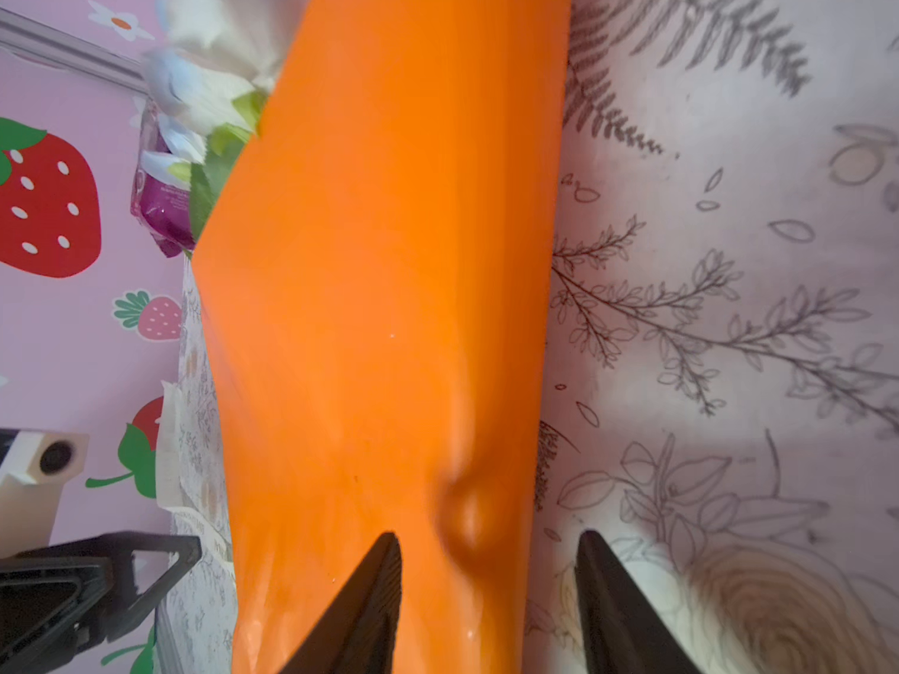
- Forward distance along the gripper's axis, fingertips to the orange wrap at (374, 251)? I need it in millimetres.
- 58 mm
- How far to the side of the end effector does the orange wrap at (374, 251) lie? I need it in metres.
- Left 0.033 m
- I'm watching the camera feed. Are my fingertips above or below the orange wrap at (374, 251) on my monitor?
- Below
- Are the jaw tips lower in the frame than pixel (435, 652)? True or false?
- False
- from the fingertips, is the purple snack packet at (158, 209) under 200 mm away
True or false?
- False
